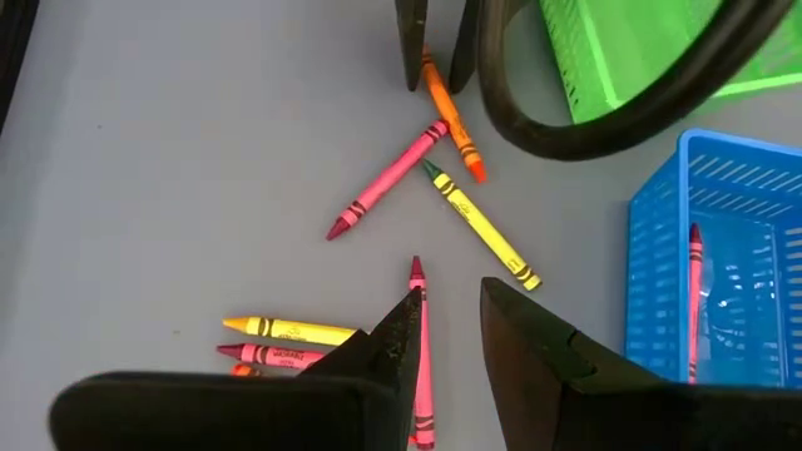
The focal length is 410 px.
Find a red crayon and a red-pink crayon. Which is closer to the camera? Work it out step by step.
Red crayon: at (271, 356), depth ≈ 19.1 cm
Red-pink crayon: at (435, 132), depth ≈ 22.6 cm
Depths: 19.1 < 22.6
Answer: red crayon
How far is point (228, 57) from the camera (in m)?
0.23
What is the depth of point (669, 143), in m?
0.24
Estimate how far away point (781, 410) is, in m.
0.03
